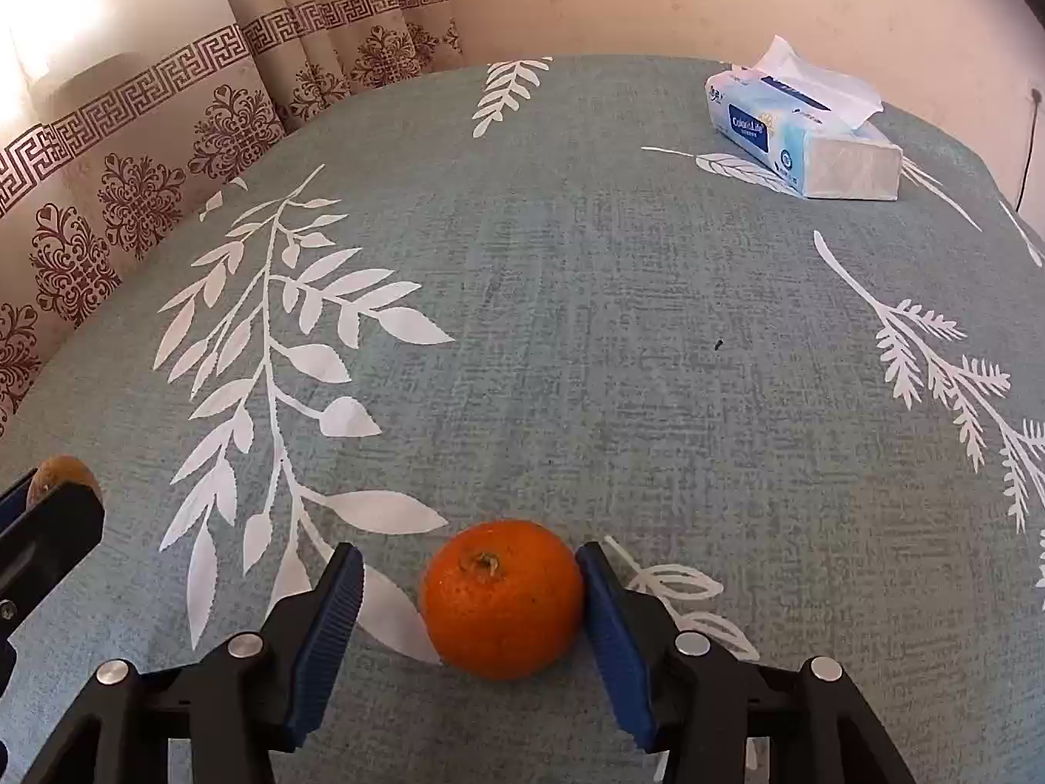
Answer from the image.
distance from camera to the orange near (505, 589)? Answer in cm. Leave out the unit.
Answer:
9.7
Would a ruler show the orange near (505, 589) as wider than 2 centimetres? Yes or no?
Answer:
Yes
So how far away from us is the tissue box in this picture? Answer in cm. Leave out the unit.
Answer:
17.0
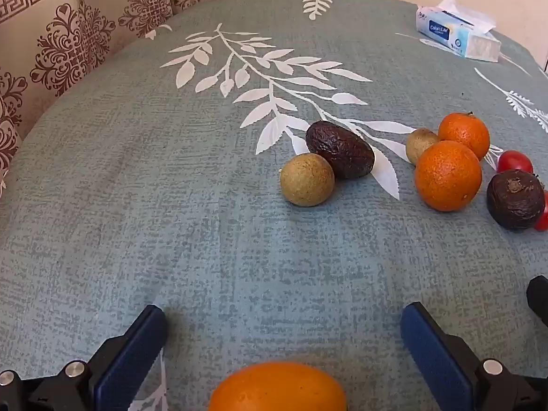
distance from camera to the white-and-blue tissue box? Answer in cm. Leave out the unit.
Answer:
28.3
So how far away from us is the small orange fruit near (462, 128) in this picture? Answer in cm. Leave out the unit.
Answer:
15.3
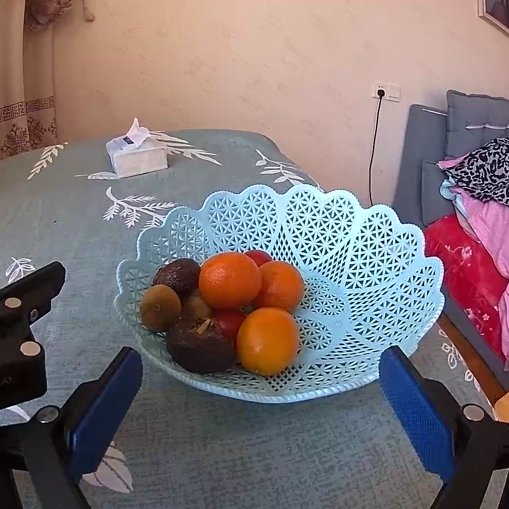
distance from camera to the pale blue openwork plastic basket? Answer in cm. Leave out the unit.
Answer:
22.4
So how far away from us is the red tomato near (229, 320) in this picture? Answer in cm. Leave out the unit.
Answer:
18.9
